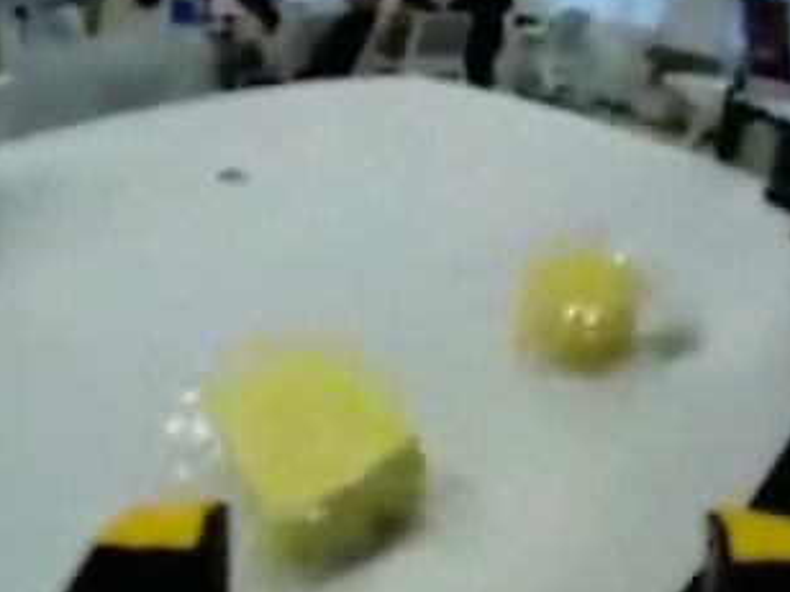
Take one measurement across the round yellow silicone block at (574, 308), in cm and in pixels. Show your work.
Physical size ≈ 7.5 cm
Edge pixels: (519, 308), (637, 308)
Apparent size = 637 - 519 = 118 px
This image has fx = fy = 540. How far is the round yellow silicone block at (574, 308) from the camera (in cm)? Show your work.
Depth = focal length · physical size / apparent size = 540 · 7.5 / 118 = 34.3 cm
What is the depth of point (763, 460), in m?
0.256
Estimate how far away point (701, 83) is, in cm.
212.7
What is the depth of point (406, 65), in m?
2.952
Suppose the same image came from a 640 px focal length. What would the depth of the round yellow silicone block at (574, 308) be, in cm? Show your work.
Depth = focal length · physical size / apparent size = 640 · 7.5 / 118 = 40.7 cm
